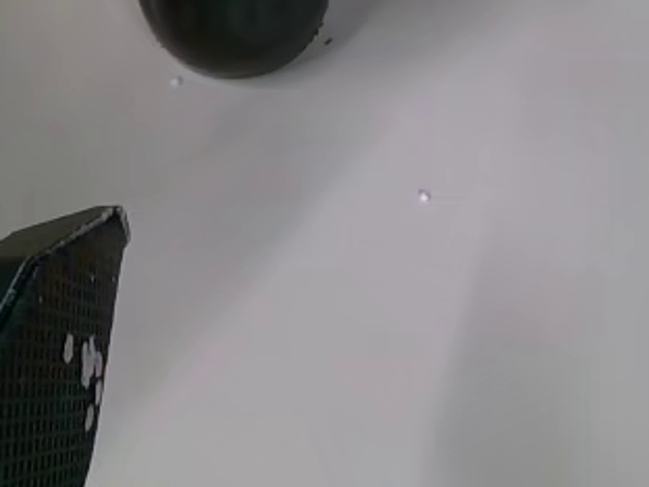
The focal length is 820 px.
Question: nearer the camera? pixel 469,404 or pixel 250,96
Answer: pixel 469,404

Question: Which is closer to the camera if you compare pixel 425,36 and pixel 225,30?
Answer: pixel 225,30

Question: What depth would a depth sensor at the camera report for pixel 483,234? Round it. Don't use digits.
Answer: twenty-two centimetres

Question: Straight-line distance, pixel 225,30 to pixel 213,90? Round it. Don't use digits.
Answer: three centimetres

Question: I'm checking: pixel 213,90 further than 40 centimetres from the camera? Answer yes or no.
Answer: no

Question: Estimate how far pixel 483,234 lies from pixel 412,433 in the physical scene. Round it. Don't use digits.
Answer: six centimetres

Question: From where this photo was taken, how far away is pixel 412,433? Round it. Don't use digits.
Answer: twenty centimetres

